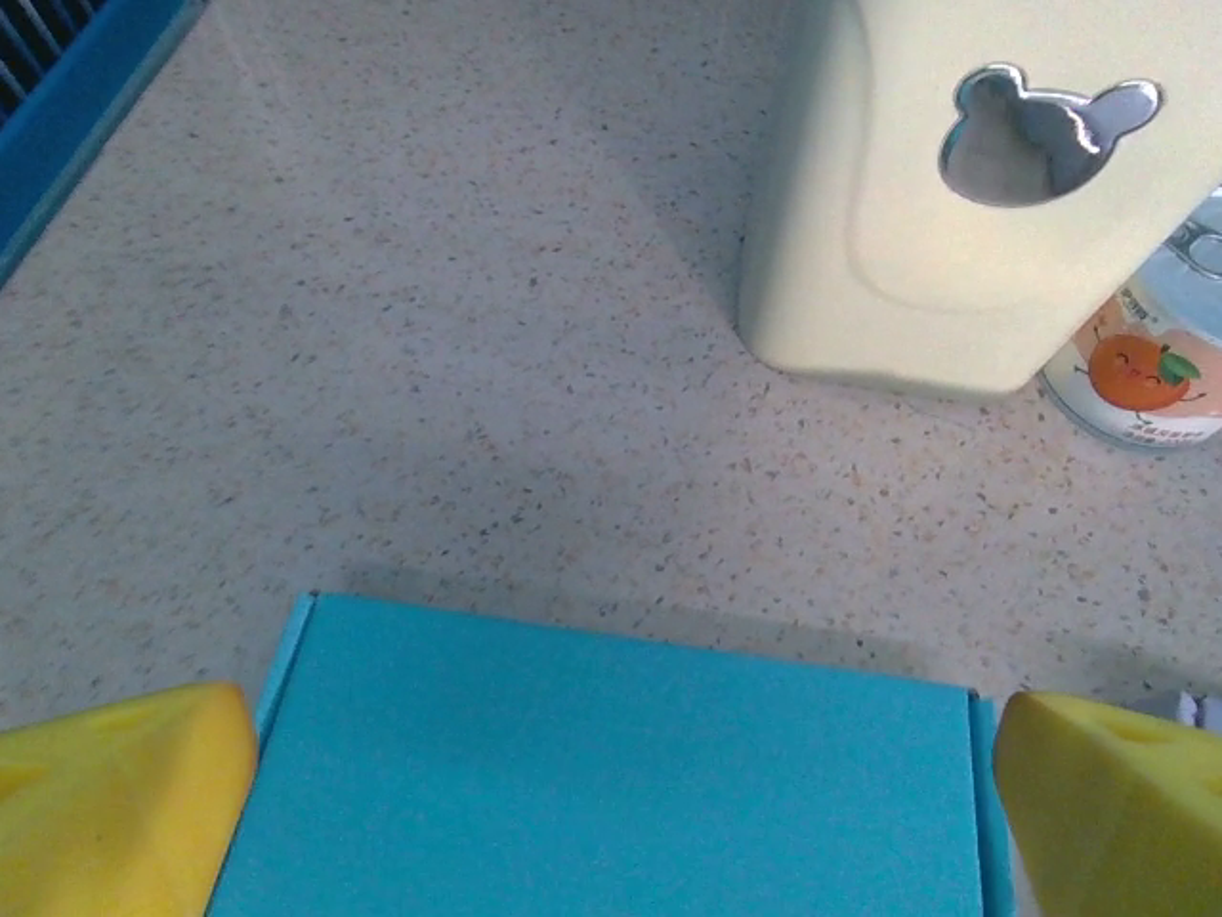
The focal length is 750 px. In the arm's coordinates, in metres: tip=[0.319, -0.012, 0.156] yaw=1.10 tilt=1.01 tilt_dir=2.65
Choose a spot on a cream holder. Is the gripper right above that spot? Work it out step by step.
Cream holder: pixel (936, 191)
Spot straight below the gripper: (603, 813)
Error right in the picture: about 0.088 m
Error up in the picture: about 0.150 m
Picture right, in the arm's axes = (cos(yaw), sin(yaw)) = (cos(1.10), sin(1.10)) = (0.454, 0.891)
Picture up, in the arm's axes = (-sin(yaw), cos(yaw)) = (-0.891, 0.454)
Move = error right * picture right + error up * picture up = 0.088 * (0.454, 0.891) + 0.150 * (-0.891, 0.454) = (-0.094, 0.147) m
New position = tip + move = (0.319, -0.012) + (-0.094, 0.147) = (0.225, 0.135) m
Length of the move = sqrt((-0.094)^2 + 0.147^2) = 0.174 m
Lined up (within 0.02 m)? 0.174 >= 0.02, so no
